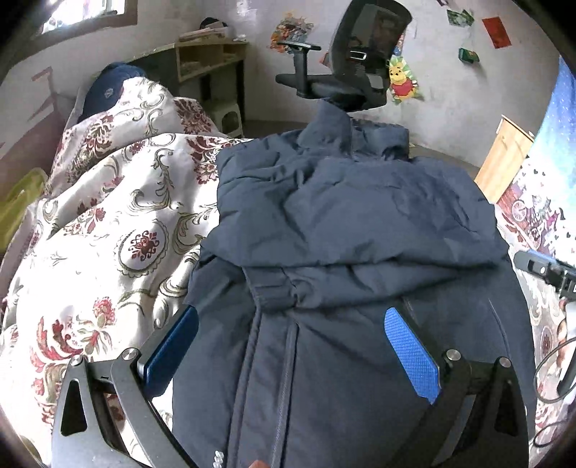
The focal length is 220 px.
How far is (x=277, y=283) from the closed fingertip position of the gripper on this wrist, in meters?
0.070

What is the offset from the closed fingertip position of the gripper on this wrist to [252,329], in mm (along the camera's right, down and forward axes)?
(-32, 41, 51)

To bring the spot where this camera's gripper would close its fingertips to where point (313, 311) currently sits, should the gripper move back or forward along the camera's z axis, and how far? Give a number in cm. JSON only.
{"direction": "forward", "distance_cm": 6.4}

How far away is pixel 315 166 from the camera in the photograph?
292mm

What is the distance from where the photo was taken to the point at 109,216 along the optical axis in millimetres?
225

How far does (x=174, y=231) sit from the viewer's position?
27.2 cm

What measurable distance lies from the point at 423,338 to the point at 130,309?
23.7 cm

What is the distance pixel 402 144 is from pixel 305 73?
64.4 centimetres

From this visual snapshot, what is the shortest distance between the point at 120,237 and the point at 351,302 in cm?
26.3

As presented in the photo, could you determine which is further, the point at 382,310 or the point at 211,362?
the point at 382,310

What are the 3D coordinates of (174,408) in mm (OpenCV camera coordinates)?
(-90, 130, 119)

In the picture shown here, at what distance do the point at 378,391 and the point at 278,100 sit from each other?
1.911 m

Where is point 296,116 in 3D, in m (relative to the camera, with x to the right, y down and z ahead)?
(0.062, -1.060, 1.647)

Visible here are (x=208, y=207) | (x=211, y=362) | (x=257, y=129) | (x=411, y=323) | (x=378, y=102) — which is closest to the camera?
(x=411, y=323)

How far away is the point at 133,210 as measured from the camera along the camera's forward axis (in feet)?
0.771

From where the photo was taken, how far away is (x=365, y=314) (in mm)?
187

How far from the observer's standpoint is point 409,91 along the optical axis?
131.3 cm

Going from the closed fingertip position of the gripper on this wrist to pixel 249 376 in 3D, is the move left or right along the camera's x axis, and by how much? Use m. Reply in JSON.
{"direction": "left", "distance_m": 0.030}

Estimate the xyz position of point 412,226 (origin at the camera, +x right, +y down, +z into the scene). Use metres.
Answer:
(0.124, -0.016, 0.198)

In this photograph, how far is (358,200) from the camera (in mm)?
222

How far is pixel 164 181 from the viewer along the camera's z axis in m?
0.302

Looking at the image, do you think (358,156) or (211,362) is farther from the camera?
(358,156)

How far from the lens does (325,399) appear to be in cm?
13.0

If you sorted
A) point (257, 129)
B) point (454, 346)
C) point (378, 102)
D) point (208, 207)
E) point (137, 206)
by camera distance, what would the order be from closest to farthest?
point (454, 346) → point (137, 206) → point (208, 207) → point (378, 102) → point (257, 129)

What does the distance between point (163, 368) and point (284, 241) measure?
0.167 m

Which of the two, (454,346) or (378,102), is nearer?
(454,346)

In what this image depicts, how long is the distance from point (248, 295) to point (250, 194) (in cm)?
11.6
